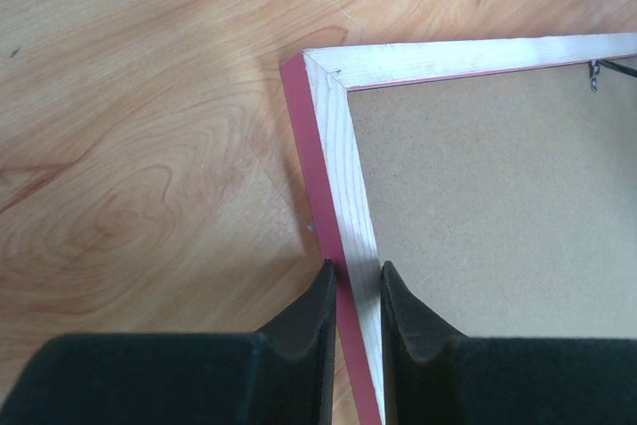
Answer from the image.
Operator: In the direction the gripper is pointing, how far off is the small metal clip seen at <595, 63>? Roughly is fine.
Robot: approximately 6 inches
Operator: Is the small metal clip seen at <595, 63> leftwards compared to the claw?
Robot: nope
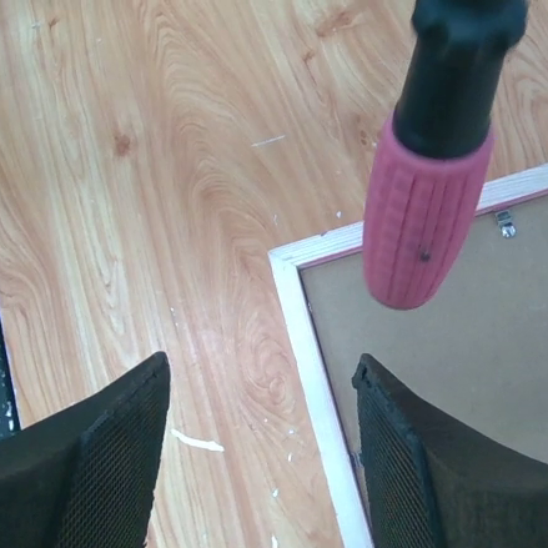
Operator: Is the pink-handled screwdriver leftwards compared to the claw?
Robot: nope
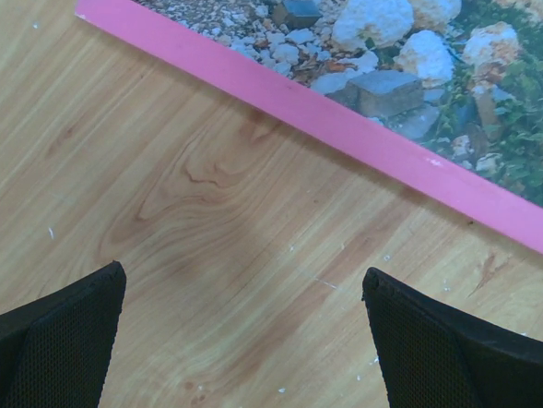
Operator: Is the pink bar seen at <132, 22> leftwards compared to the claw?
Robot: yep
